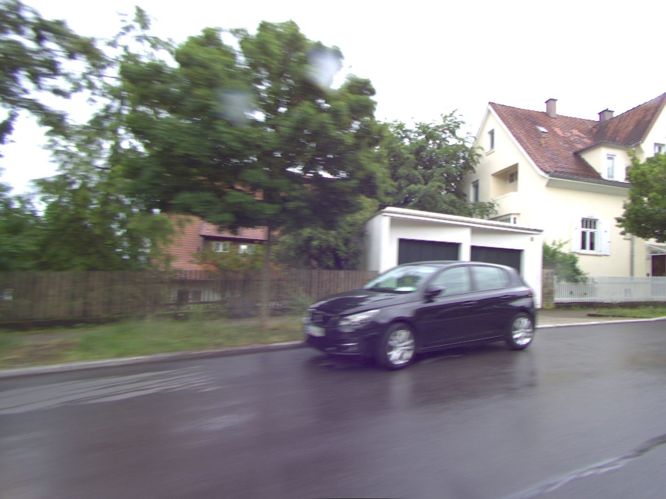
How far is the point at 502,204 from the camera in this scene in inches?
834

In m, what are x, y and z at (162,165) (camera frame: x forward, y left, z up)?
(7.16, 2.86, 1.37)

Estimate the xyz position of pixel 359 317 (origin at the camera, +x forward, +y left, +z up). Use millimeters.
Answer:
(5255, -352, -836)

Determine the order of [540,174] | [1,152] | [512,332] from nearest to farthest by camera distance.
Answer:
[512,332]
[1,152]
[540,174]

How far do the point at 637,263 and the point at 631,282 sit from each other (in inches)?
119

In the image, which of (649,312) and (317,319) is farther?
(649,312)

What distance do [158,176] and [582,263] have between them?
62.6 feet

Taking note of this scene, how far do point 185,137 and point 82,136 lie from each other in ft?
25.0

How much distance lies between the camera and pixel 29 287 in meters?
11.1

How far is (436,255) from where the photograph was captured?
555 inches

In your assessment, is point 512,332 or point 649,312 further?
point 649,312

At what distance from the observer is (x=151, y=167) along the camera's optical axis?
6.86 metres

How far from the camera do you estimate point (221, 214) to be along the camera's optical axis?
6710 mm

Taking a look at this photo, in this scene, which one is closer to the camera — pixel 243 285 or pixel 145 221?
pixel 145 221

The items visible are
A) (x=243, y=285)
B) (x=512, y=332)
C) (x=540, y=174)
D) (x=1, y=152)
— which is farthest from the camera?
(x=540, y=174)

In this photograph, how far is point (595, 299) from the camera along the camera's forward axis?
1573cm

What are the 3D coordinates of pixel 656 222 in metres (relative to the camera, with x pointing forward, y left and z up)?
(13.26, -11.05, 0.89)

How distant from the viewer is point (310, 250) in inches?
524

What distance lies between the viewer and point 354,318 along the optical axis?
5460 mm

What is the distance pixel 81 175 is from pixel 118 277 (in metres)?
3.26

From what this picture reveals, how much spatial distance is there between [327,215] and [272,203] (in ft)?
3.79

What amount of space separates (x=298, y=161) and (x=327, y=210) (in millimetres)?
2254

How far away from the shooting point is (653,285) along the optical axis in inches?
655
